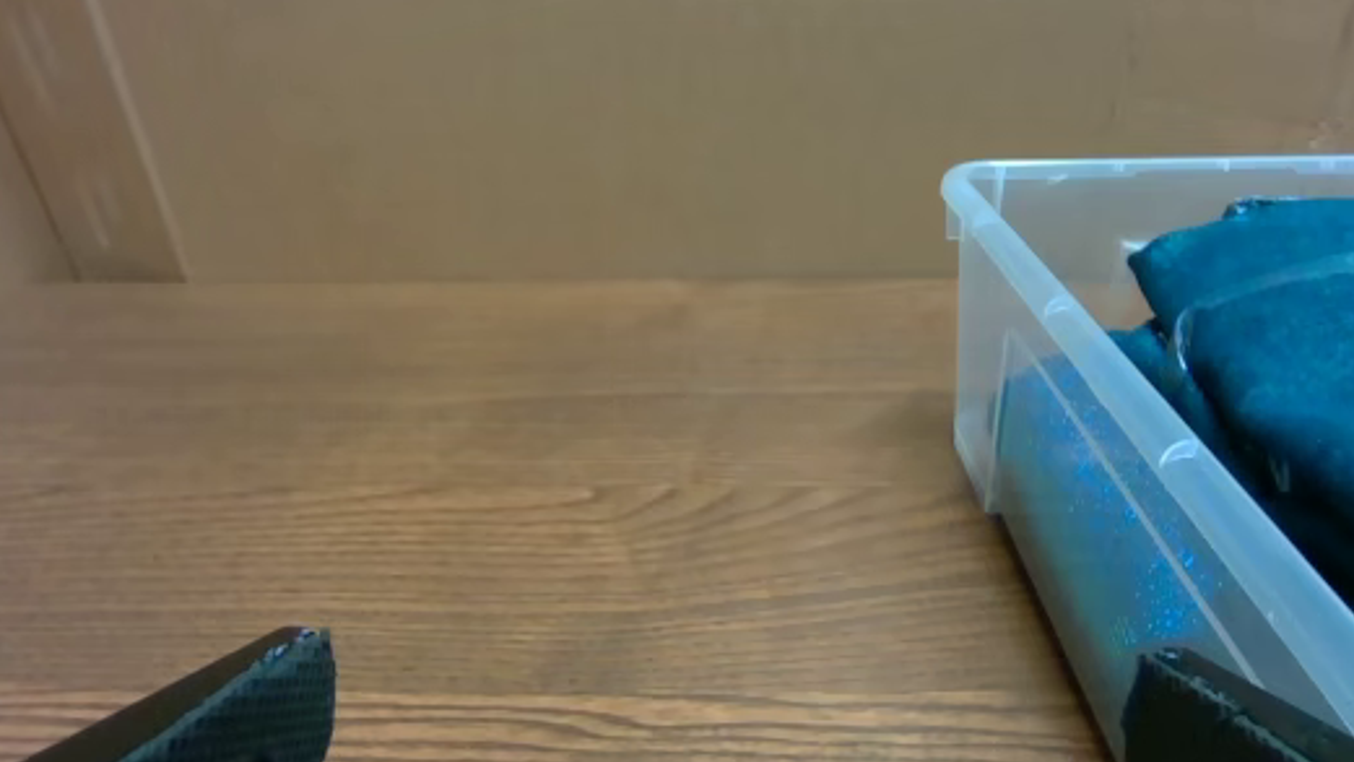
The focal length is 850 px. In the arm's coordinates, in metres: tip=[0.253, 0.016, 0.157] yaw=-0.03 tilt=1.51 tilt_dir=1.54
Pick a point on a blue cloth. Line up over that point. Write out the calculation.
Blue cloth: pixel (1350, 349)
Going straight down, the gripper lands: below the picture
Offset right in the picture ≈ 0.206 m
Offset up in the picture ≈ 0.181 m
Picture right, in the arm's axes = (cos(yaw), sin(yaw)) = (cos(-0.03), sin(-0.03)) = (1.000, -0.030)
Picture up, in the arm's axes = (-sin(yaw), cos(yaw)) = (0.030, 1.000)
Move = offset right × picture right + offset up × picture up = 0.206 × (1.000, -0.030) + 0.181 × (0.030, 1.000) = (0.211, 0.175) m
Goal = tip + move = (0.253, 0.016) + (0.211, 0.175) = (0.464, 0.191) m
Length of the move = √(0.211² + 0.175²) = 0.274 m
Lined up already (within 0.02 m)? 0.274 ≥ 0.02, so no
